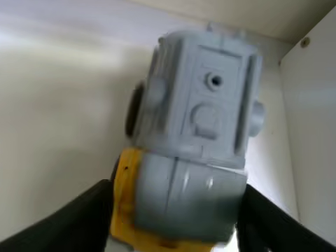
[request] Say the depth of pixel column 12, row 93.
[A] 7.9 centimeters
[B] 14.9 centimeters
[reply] B
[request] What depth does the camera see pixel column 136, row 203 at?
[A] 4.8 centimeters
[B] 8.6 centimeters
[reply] B
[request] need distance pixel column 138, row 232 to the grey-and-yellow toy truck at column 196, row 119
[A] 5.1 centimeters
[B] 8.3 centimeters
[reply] A
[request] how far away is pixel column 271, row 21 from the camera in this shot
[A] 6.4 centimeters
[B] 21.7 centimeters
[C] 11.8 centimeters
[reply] B
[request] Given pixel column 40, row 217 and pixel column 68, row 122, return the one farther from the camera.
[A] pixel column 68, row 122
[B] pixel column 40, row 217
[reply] A
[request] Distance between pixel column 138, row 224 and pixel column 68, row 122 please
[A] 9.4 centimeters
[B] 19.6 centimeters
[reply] A
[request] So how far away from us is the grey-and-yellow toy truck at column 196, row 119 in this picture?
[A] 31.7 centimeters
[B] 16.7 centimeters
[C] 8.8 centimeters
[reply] C
